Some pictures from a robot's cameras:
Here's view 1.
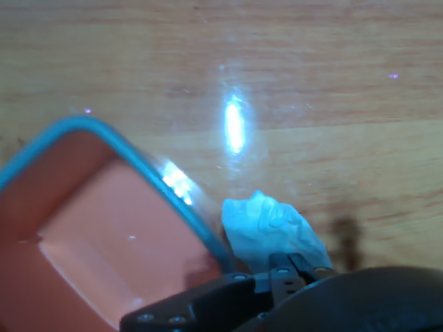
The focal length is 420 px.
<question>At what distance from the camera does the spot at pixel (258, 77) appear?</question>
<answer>roughly 41.1cm</answer>
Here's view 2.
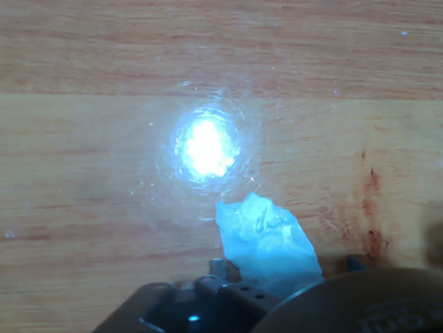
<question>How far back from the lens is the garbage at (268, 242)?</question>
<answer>roughly 22.0cm</answer>
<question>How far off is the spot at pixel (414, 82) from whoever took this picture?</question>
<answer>roughly 24.4cm</answer>
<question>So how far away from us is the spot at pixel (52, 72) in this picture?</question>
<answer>roughly 24.3cm</answer>
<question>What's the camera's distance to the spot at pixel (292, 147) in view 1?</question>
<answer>roughly 40.9cm</answer>
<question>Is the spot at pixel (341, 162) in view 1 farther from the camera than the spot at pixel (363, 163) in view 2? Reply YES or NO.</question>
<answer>YES</answer>
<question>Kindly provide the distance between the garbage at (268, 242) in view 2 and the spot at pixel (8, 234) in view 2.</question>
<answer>roughly 14.6cm</answer>
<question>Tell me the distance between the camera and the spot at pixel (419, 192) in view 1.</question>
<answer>roughly 40.6cm</answer>
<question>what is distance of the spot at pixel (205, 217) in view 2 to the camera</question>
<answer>roughly 23.6cm</answer>
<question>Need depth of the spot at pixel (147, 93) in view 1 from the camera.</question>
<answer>roughly 41.2cm</answer>
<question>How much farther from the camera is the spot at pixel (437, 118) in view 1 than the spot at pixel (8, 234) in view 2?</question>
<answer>17.3cm</answer>
